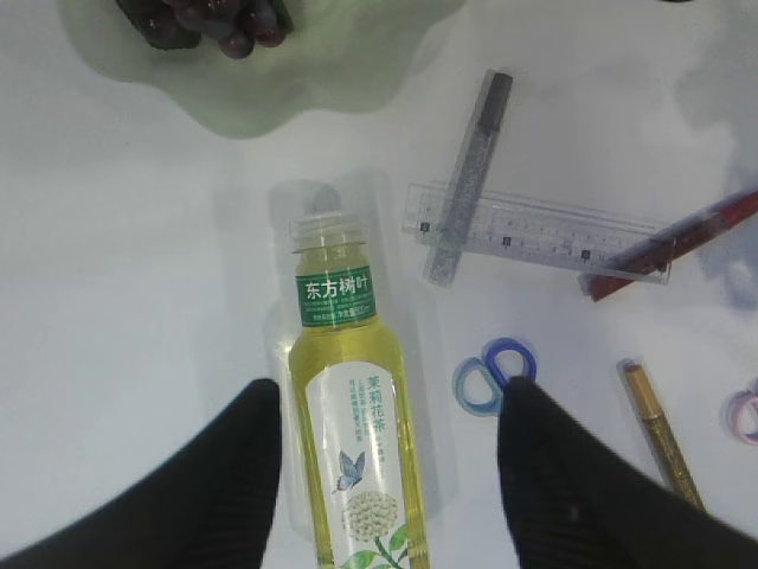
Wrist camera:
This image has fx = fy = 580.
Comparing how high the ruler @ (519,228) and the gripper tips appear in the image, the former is higher.
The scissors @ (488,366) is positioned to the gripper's right.
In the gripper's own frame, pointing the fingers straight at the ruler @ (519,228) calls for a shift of 8.2 centimetres right and 3.4 centimetres down.
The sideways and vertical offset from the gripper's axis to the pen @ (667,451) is 17.6 centimetres right and 16.8 centimetres down.
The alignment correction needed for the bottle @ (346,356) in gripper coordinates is 1.9 centimetres left and 7.3 centimetres down.
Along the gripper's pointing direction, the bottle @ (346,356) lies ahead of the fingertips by 15.2 centimetres.
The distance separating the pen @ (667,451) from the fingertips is 31.6 centimetres.
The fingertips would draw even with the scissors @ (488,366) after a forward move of 21.0 centimetres.
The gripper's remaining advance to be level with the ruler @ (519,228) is 23.9 centimetres.
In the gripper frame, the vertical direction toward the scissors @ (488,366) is down.
